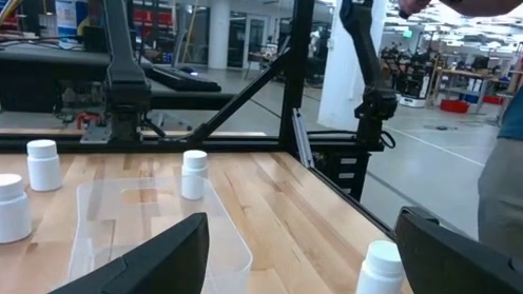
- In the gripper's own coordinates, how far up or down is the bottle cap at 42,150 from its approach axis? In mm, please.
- 66mm down.
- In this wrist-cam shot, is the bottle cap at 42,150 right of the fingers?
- No.
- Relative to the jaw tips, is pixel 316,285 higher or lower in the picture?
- Lower.
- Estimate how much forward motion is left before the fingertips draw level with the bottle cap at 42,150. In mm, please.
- 306mm.
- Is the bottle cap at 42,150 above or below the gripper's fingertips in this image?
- Above.
